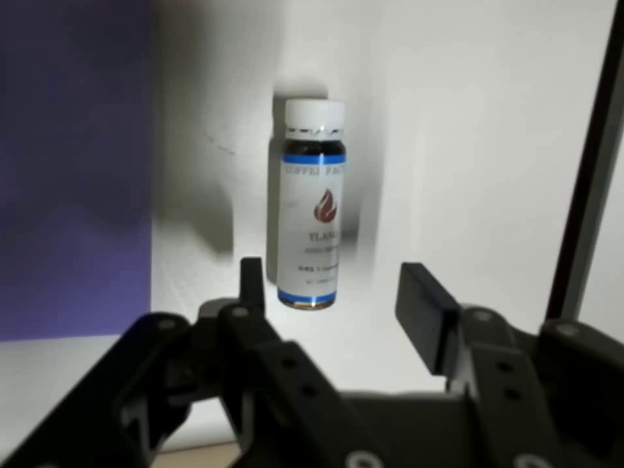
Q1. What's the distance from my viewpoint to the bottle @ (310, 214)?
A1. 17.8 cm.

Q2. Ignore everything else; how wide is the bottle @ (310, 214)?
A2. 2.3 cm.

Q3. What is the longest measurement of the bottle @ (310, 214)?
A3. 8.0 cm.

